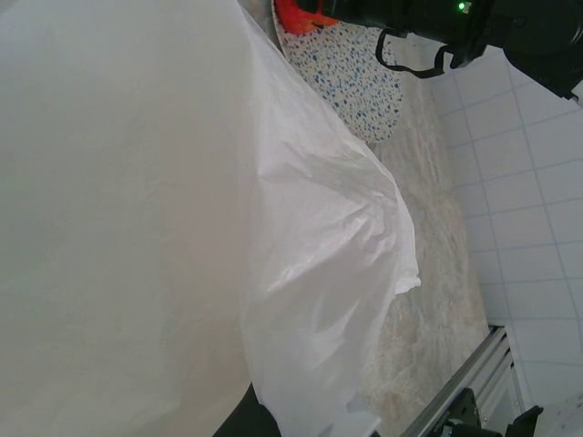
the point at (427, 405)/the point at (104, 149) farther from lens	point at (427, 405)
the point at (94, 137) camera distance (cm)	24.2
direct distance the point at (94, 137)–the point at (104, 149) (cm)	1.0
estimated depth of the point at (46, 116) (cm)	22.4
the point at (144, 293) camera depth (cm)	24.7
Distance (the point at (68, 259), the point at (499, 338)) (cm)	71.8
